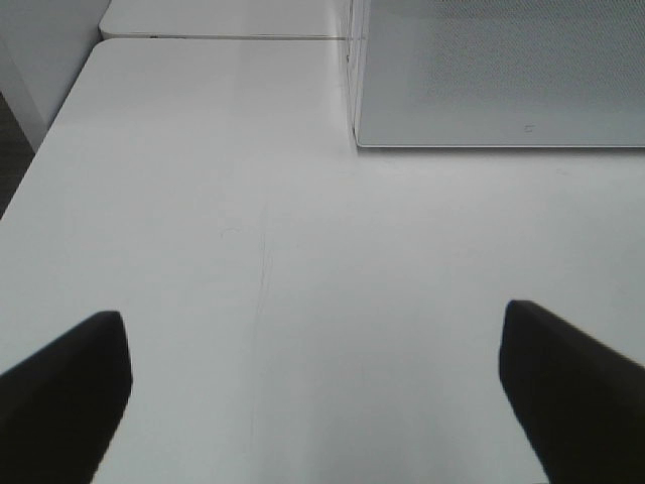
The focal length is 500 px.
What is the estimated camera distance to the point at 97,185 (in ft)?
1.645

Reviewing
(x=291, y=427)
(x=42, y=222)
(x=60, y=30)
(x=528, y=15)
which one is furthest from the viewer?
(x=60, y=30)

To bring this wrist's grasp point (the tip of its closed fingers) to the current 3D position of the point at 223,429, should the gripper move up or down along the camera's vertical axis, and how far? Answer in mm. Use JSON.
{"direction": "down", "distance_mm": 111}

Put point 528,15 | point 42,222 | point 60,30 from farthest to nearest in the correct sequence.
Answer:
point 60,30 → point 42,222 → point 528,15

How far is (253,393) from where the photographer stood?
1.176ft

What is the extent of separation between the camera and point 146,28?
2.326 feet

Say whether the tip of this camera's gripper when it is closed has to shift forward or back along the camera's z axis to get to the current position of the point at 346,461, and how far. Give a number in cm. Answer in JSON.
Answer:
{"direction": "forward", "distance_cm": 20.7}

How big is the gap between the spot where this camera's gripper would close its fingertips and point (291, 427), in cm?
24.8

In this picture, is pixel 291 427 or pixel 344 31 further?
pixel 344 31

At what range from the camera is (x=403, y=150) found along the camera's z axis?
53.6cm

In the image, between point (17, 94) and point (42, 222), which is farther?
point (17, 94)

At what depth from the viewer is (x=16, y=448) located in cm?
7.8

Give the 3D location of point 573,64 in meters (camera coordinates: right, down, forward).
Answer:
(0.224, -0.138, 0.444)

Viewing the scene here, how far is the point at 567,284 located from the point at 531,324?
13.84 inches

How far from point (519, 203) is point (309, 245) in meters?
0.209

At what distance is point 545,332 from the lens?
0.334 feet

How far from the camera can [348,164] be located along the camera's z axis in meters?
0.524

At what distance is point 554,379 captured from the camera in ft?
0.324

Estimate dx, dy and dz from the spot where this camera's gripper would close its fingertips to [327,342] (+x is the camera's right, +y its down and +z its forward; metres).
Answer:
(0.005, 0.063, 0.266)

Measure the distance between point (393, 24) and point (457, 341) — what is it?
0.846ft

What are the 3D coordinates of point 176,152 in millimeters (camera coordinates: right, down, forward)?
(-154, -72, 535)

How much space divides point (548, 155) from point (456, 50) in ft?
0.576

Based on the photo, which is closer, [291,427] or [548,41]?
[291,427]

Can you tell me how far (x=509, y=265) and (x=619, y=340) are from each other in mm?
97

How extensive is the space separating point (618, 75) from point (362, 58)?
0.760 ft

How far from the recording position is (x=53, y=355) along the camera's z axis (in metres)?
0.094

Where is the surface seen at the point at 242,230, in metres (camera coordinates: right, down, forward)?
(-0.073, 0.010, 0.462)
